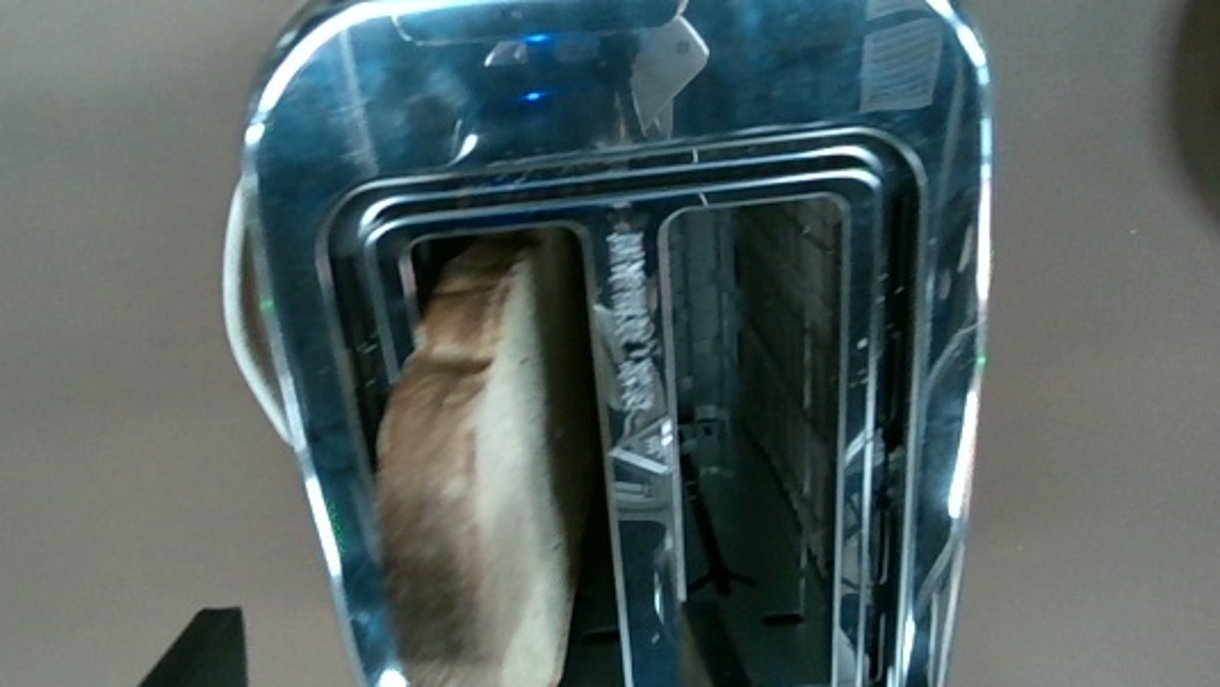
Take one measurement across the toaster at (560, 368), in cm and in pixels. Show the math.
True span ≈ 15.1 cm
Edges: (274, 368), (979, 368)
Span in pixels = 979 − 274 = 705 px
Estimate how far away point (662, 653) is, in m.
0.22
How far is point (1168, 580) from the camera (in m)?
0.43
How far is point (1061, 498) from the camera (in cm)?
41.7
